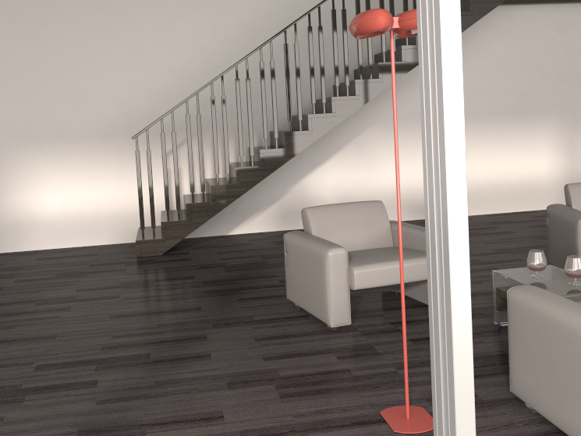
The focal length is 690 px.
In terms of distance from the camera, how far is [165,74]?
26.6 ft

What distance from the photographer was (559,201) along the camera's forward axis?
30.4 ft

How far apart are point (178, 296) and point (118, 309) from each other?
0.50 meters

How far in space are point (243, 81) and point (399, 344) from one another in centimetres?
492

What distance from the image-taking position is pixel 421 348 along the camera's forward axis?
4.09 meters

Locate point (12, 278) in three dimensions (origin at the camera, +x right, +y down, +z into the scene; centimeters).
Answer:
(-265, 58, 658)

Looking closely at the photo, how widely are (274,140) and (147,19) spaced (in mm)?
2082

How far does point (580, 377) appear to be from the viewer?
2715 millimetres

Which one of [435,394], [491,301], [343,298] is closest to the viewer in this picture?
[435,394]

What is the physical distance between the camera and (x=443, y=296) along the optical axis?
1858 mm

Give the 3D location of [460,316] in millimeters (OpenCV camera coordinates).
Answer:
(440, 253, 1820)

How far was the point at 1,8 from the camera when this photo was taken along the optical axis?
25.2ft

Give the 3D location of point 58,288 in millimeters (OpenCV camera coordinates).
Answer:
(-2040, 613, 6091)

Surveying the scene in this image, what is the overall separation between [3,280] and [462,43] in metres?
6.08

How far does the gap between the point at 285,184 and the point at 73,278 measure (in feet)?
9.89

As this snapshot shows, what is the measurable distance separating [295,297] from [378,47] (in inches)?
180

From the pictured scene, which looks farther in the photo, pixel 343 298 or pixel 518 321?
pixel 343 298

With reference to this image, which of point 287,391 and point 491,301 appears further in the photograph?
point 491,301

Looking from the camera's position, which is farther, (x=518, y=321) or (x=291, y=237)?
(x=291, y=237)

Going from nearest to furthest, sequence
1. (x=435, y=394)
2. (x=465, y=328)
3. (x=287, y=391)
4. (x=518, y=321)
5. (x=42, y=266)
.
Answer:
(x=465, y=328), (x=435, y=394), (x=518, y=321), (x=287, y=391), (x=42, y=266)

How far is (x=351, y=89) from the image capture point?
25.3 ft

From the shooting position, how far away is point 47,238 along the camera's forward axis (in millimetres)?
8119

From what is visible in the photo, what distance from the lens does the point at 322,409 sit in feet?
10.9
